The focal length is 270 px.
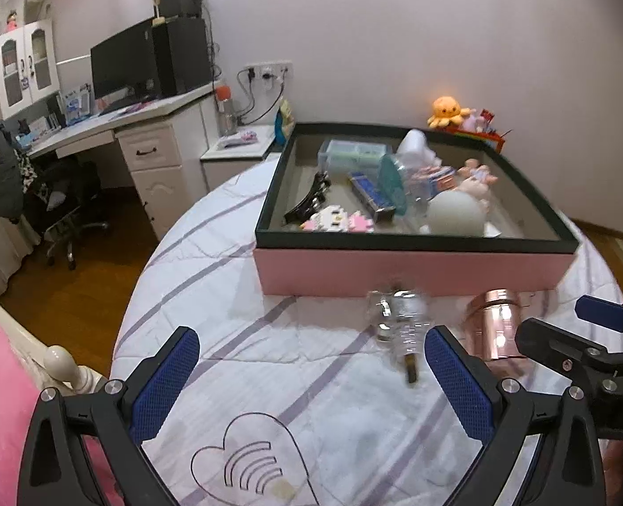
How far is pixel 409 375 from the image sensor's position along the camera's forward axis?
143 millimetres

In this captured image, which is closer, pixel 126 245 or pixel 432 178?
pixel 432 178

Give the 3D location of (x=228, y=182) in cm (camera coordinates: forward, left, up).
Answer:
(33.1, 10.7, 9.0)

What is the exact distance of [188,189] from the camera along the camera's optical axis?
1.05 metres

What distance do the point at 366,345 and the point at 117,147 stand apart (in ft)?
6.98

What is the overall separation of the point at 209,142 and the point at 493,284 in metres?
1.29

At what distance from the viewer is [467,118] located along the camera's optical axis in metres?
1.01

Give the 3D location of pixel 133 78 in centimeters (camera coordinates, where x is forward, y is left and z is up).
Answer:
(100.4, 95.5, 93.1)

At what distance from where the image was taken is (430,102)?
1.15m

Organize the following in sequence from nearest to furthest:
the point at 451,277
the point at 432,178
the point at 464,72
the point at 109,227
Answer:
the point at 451,277
the point at 432,178
the point at 464,72
the point at 109,227

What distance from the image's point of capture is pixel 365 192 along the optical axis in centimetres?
27.3

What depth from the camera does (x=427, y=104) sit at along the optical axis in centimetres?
115.5

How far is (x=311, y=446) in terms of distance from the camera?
0.12 metres

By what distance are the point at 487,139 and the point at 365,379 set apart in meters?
1.32

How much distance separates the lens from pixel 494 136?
1.01 meters

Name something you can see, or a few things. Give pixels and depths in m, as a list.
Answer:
- desk [140,136]: 0.862 m

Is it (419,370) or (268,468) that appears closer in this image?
(268,468)

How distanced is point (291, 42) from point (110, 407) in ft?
4.71
